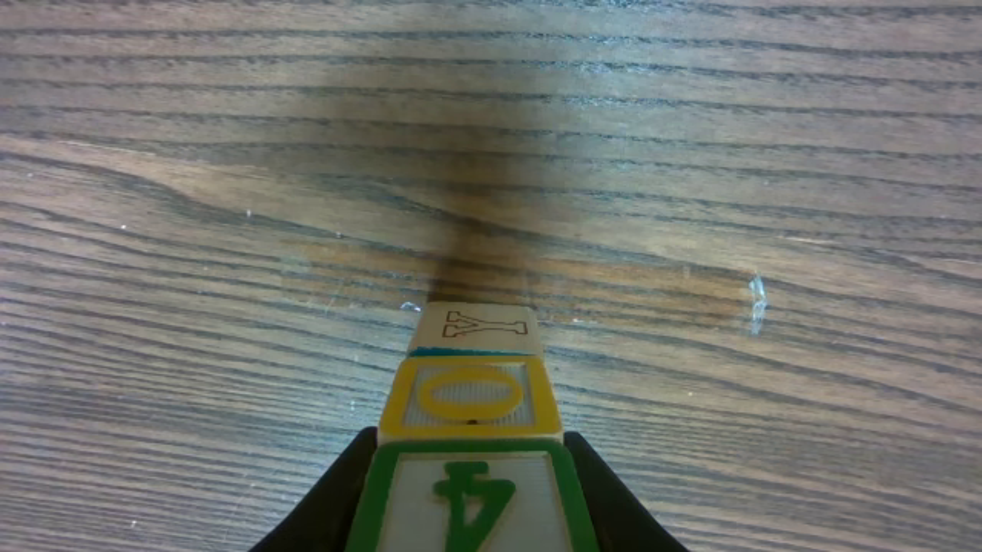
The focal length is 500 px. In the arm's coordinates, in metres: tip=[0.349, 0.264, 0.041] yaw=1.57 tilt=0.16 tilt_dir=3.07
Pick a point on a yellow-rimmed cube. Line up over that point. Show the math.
Yellow-rimmed cube: at (462, 397)
Going straight down, the gripper lands at: (485, 352)
Offset right in the image: about -0.004 m
Offset up in the image: about 0.014 m, after correcting for the viewing angle (in raw pixels, the point is below the landing spot)
Image right, in the arm's axes = (cos(yaw), sin(yaw)) = (cos(1.57), sin(1.57)) = (0.001, 1.000)
Image up, in the arm's axes = (-sin(yaw), cos(yaw)) = (-1.000, 0.001)
Move = offset right * image right + offset up * image up = -0.004 * (0.001, 1.000) + 0.014 * (-1.000, 0.001) = (-0.014, -0.004) m
New position = tip + move = (0.349, 0.264) + (-0.014, -0.004) = (0.335, 0.260) m
Distance to move = sqrt((-0.014)^2 + (-0.004)^2) = 0.015 m
Lined up before moving (within 0.02 m)? 0.015 < 0.02, so yes
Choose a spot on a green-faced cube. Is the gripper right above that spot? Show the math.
Green-faced cube: at (462, 496)
Going straight down, the gripper lands at: (485, 352)
Offset right in the image: about -0.003 m
Offset up in the image: about 0.013 m, after correcting for the viewing angle (in raw pixels, the point is below the landing spot)
Image right, in the arm's axes = (cos(yaw), sin(yaw)) = (cos(1.57), sin(1.57)) = (0.001, 1.000)
Image up, in the arm's axes = (-sin(yaw), cos(yaw)) = (-1.000, 0.001)
Move = offset right * image right + offset up * image up = -0.003 * (0.001, 1.000) + 0.013 * (-1.000, 0.001) = (-0.013, -0.003) m
New position = tip + move = (0.349, 0.264) + (-0.013, -0.003) = (0.336, 0.261) m
Distance to move = sqrt((-0.013)^2 + (-0.003)^2) = 0.013 m
Lined up (within 0.02 m)? 0.013 < 0.02, so yes
